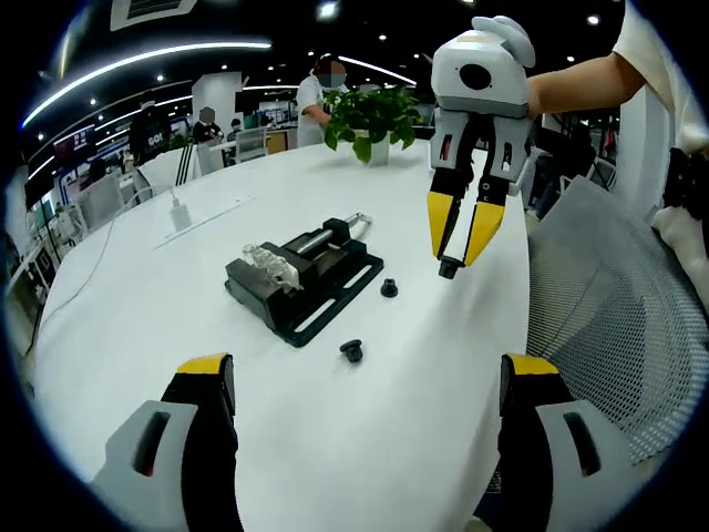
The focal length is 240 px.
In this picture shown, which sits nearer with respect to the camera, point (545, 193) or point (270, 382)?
point (270, 382)

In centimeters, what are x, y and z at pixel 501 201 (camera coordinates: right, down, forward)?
(9.6, -4.0, 14.0)

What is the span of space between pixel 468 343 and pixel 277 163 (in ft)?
3.152

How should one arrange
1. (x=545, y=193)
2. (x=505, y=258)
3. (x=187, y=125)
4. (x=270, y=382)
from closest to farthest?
(x=270, y=382)
(x=505, y=258)
(x=545, y=193)
(x=187, y=125)

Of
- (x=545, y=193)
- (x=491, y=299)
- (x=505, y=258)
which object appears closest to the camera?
(x=491, y=299)

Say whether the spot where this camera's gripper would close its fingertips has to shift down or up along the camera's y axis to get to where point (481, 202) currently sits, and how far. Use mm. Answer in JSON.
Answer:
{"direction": "up", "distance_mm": 97}

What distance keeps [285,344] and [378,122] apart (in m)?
0.715

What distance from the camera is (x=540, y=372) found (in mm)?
72

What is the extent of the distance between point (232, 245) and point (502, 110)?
0.385 metres

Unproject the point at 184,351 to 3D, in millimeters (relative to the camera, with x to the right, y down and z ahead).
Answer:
(-176, 92, 167)

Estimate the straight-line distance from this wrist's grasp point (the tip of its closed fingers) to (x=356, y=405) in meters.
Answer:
0.058

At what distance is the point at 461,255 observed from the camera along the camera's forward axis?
30.9 centimetres

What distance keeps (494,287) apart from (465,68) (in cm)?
23.6

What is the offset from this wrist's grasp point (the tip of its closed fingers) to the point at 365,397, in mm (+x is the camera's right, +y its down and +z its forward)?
(-3, 45, 36)

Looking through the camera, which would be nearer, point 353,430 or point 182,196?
point 353,430

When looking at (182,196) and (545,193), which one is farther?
(545,193)

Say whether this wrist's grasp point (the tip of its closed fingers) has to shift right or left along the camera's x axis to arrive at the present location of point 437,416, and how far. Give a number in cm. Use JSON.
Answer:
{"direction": "right", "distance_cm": 4.9}

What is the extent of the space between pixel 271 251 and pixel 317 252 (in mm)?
54

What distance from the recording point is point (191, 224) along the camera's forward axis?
398 mm

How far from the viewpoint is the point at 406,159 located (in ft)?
2.987

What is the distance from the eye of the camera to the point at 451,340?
0.635ft

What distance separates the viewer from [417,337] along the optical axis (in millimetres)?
199

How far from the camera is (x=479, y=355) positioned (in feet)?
0.582

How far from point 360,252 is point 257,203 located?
0.332 metres

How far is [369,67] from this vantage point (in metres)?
4.407

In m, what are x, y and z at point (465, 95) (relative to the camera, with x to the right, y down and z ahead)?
(0.077, -0.122, 0.133)

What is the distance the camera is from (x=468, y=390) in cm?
15.1
